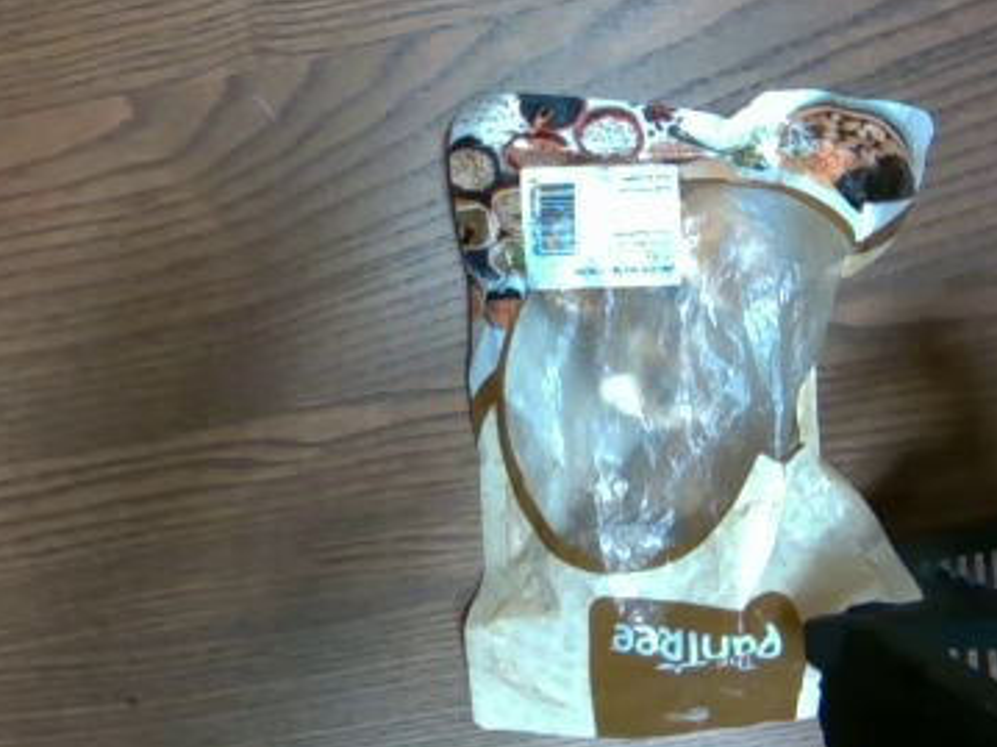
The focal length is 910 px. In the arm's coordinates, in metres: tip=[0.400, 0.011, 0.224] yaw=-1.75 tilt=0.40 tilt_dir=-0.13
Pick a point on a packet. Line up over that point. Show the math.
Packet: at (667, 226)
Going straight down, the gripper lands at: (396, 395)
Offset right in the image ≈ 0.083 m
Offset up in the image ≈ 0.058 m
Image right, in the arm's axes = (cos(yaw), sin(yaw)) = (cos(-1.75), sin(-1.75)) = (-0.178, -0.984)
Image up, in the arm's axes = (-sin(yaw), cos(yaw)) = (0.984, -0.178)
Move = offset right · image right + offset up · image up = 0.083 · (-0.178, -0.984) + 0.058 · (0.984, -0.178) = (0.042, -0.092) m
Target = tip + move = (0.400, 0.011) + (0.042, -0.092) = (0.442, -0.081) m
Distance to move = √(0.042² + (-0.092)²) = 0.101 m
Lined up before moving (within 0.02 m)? 0.101 ≥ 0.02, so no
